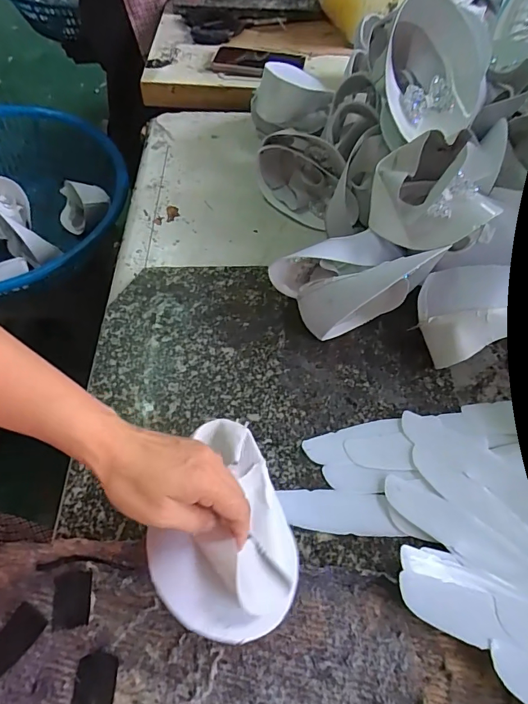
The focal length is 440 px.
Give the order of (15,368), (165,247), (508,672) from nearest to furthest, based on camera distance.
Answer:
1. (15,368)
2. (508,672)
3. (165,247)

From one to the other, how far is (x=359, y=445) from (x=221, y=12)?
93.3cm

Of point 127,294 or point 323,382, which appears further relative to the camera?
point 127,294

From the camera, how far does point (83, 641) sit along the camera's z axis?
13.03 inches

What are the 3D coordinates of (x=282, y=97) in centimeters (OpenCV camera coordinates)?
(2.7, -36.9, 63.8)

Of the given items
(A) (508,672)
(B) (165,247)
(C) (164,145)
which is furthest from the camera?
(C) (164,145)

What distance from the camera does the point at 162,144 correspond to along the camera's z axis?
0.720 meters

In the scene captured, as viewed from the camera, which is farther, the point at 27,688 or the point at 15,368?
the point at 27,688

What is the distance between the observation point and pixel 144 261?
0.581 metres

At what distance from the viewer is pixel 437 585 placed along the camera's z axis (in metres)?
0.339

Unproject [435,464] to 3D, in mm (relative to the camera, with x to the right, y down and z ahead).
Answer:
(160, 105, 411)

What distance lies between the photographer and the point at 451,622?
1.070 feet

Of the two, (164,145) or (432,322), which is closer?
(432,322)

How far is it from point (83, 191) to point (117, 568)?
0.826 meters

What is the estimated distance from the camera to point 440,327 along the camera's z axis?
44.2 cm

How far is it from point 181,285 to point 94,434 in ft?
0.928

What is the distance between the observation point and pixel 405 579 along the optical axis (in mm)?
339

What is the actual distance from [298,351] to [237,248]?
19.0 centimetres

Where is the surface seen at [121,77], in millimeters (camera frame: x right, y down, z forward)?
(-399, -770, 1230)

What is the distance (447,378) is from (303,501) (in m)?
0.206

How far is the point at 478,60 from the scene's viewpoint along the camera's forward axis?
0.490m

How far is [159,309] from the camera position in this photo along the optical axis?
0.508 meters

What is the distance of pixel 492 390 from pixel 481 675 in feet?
0.891
